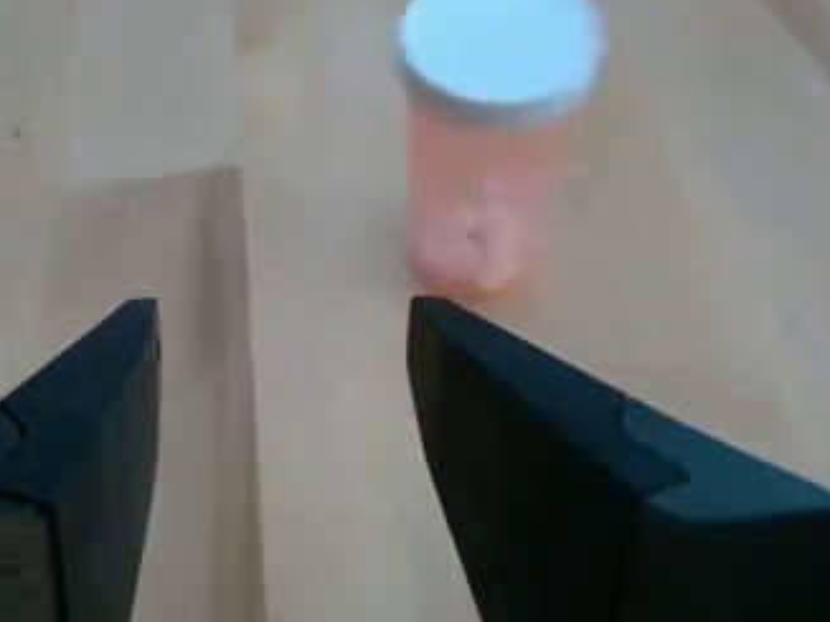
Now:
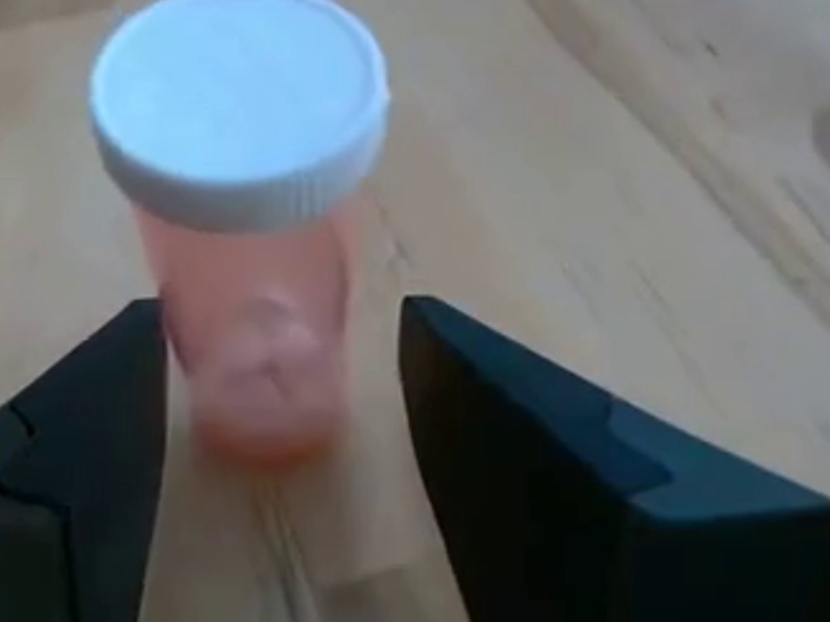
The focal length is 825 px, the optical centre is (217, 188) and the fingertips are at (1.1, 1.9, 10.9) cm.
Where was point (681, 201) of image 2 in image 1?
out of view
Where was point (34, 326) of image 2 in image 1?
[302, 186]
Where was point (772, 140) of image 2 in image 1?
out of view
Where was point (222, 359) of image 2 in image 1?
[444, 221]
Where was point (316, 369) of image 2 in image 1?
[509, 240]
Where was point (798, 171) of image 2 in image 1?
out of view
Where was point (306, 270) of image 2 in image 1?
[517, 160]
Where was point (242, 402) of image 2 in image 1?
[452, 254]
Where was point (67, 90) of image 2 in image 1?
[332, 2]
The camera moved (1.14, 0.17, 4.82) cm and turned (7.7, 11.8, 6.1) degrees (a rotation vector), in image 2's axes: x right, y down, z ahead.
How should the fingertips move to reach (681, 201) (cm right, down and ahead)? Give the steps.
Same point in image 1: out of view, so can't triangulate
Depth by eye ~ 13.6 cm
Right of the camera = (x - centre x) * depth / focal length = (681 - 217) * 13.6 / 825 = 7.6 cm
Down from the camera = (y - centre y) * depth / focal length = (201 - 188) * 13.6 / 825 = 0.2 cm
From the fingertips = (right, down, depth) - fingertips = (7.6, 0.2, 13.6) - (1.1, 1.9, 10.9) = (6.5, -1.7, 2.7) cm
If I closed now, would that point be between the fingertips? no
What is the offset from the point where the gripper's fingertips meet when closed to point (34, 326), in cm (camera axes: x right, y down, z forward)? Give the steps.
Same point in image 1: (302, 186)
Lens distortion: small
Without the rotation = (302, 186) rotated by (-7.7, -11.8, -6.1) degrees = (137, 298)
Disparity in x = 137 - 34 = 103 px
Pixels from centre = 137 - 217 = -80 px
Depth = (focal length * move right - pixels from centre * move ahead) / disparity = (825 * 1.14 - (-80) * 4.82) / 103 = (940.5 - (-385.6)) / 103 = 1326.1 / 103 = 12.9 cm
Right of the camera = (x - centre x) * depth / focal length = (34 - 217) * 12.9 / 825 = -2.9 cm
Down from the camera = (y - centre y) * depth / focal length = (326 - 188) * 12.9 / 825 = 2.2 cm
From the fingertips = (right, down, depth) - fingertips = (-2.9, 2.2, 12.9) - (1.1, 1.9, 10.9) = (-4.0, 0.3, 2.0) cm
If I closed now, would that point be between the fingertips? no
